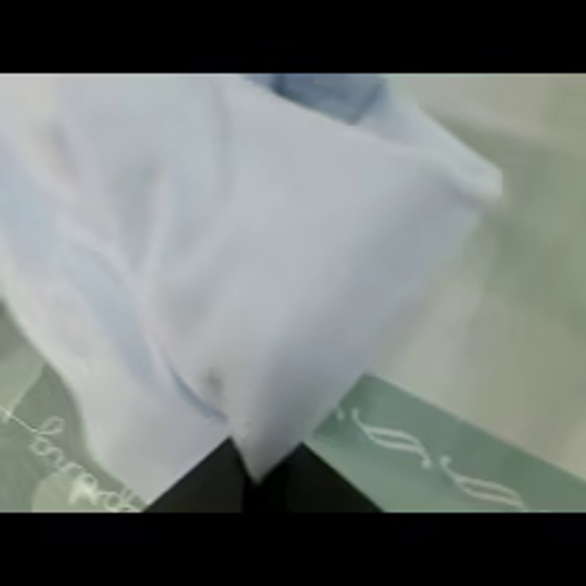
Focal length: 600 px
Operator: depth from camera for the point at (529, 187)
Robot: Depth: 15.5 cm.
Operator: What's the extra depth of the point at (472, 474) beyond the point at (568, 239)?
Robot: 3.0 cm farther.
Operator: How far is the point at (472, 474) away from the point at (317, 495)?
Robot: I'd say 7.1 cm.
